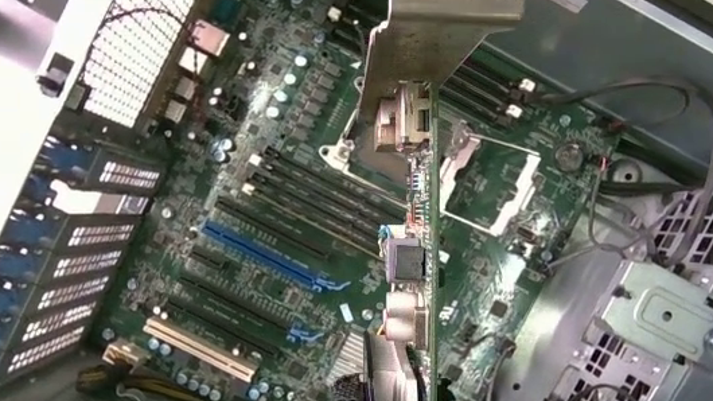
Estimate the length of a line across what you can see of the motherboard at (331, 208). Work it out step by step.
Physical size ≈ 29.7 cm
Edge pixels: (165, 131), (534, 302)
Size in pixels = sqrt((534 - 165)^2 + (302 - 131)^2) = 407 px
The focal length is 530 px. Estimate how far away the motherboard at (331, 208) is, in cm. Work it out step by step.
Distance from the camera = focal length * physical size / size in pixels = 530 * 29.7 / 407 = 38.7 cm
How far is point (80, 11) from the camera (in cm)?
23.3
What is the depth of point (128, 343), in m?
0.386
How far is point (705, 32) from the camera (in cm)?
24.5
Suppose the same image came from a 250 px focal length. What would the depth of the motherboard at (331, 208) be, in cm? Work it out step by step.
Distance from the camera = focal length * physical size / size in pixels = 250 * 29.7 / 407 = 18.2 cm
